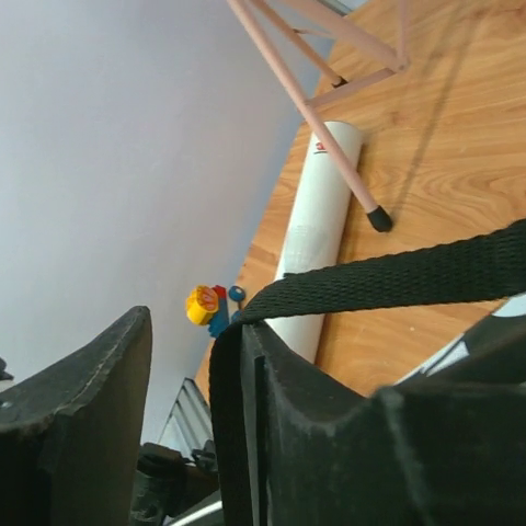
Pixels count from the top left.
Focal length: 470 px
Could you tell me how far to the left or right the bag located at [523, 435] is from the fingers?
A) 2.8 centimeters to the left
B) 2.8 centimeters to the right
B)
